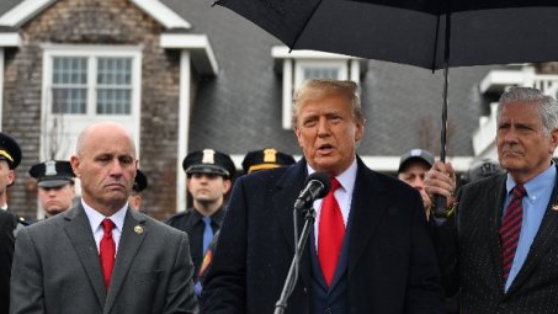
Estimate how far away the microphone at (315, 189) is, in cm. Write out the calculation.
Edges: (321, 172), (301, 210)
True span across the line of sight ≈ 16.7 cm
Span in pixels = sqrt((321 - 301)^2 + (210 - 172)^2) = 43 px
Focal length ≈ 930 px
Distance = focal length * true span / span in pixels = 930 * 16.7 / 43 = 361.2 cm
